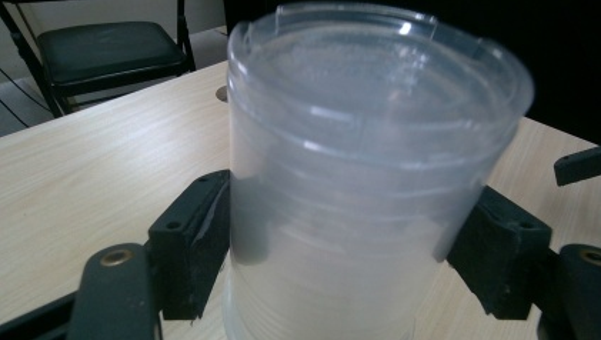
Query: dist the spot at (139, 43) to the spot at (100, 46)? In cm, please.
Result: 11.3 cm.
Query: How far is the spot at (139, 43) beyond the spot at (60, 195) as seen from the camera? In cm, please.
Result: 75.6 cm.
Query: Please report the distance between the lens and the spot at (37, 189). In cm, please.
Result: 26.2 cm.
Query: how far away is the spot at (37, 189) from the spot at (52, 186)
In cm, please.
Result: 1.0 cm.
